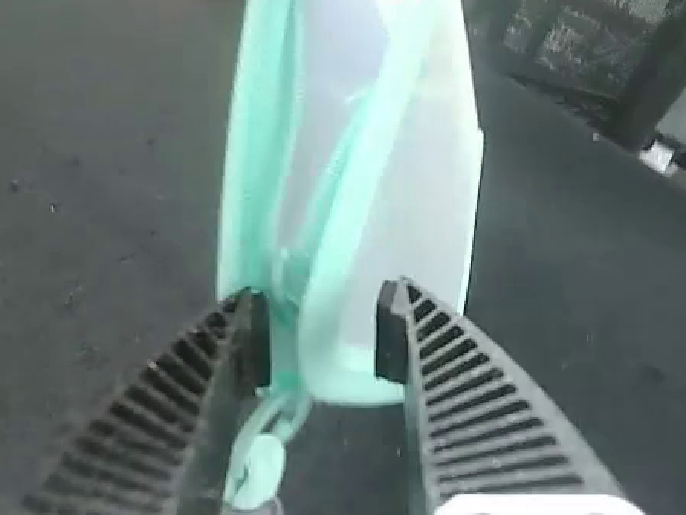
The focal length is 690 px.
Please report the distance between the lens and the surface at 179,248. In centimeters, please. 35.1 cm.
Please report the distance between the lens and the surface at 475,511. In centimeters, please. 8.2 cm.
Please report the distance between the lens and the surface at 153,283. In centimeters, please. 33.5 cm.
